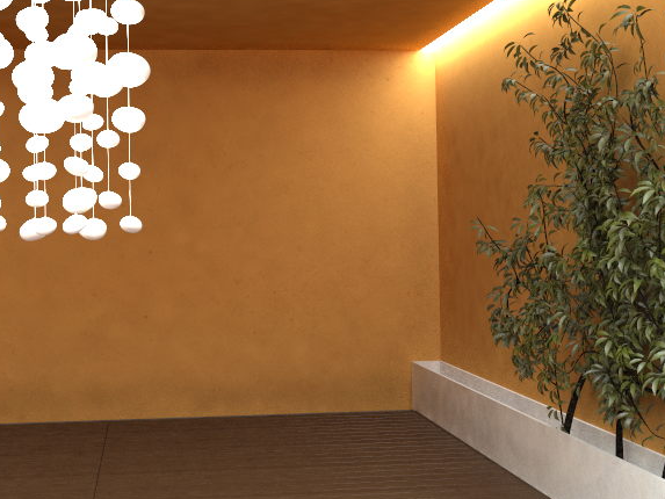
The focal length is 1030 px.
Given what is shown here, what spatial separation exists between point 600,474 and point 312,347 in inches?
145

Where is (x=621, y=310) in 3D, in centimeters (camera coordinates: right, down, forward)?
(140, 29, 516)

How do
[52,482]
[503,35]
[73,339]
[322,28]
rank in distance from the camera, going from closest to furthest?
[52,482], [503,35], [322,28], [73,339]

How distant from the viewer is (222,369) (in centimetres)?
840

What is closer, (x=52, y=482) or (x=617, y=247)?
(x=617, y=247)

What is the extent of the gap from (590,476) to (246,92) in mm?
4418

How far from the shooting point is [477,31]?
7595 mm

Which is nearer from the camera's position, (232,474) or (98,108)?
(232,474)

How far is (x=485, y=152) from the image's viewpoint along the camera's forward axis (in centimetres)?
749

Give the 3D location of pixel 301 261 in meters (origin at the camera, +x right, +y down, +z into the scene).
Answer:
(-0.26, 0.10, 8.51)

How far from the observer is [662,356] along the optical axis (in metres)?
4.34

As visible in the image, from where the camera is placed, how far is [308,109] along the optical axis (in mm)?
8505

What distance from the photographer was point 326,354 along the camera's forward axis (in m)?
8.56

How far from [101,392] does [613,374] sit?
4.66m

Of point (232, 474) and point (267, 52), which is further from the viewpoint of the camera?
point (267, 52)

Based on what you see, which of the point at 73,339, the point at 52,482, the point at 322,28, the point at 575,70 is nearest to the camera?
the point at 575,70

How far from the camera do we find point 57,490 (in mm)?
5927

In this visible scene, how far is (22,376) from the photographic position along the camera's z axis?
8.12 m

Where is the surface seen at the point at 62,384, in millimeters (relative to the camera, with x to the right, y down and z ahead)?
(-2173, 1088, 8169)

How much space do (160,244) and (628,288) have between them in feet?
15.6

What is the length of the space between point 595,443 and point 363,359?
308cm

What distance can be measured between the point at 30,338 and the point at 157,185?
1.60 metres

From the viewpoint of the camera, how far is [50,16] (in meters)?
6.90
